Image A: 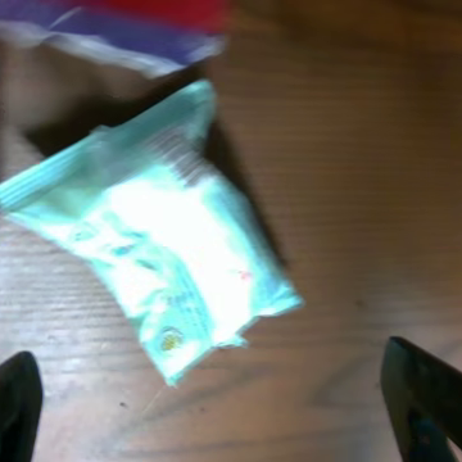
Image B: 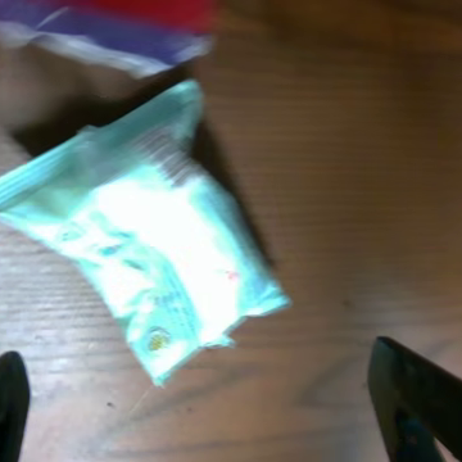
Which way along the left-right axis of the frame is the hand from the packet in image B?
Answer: right
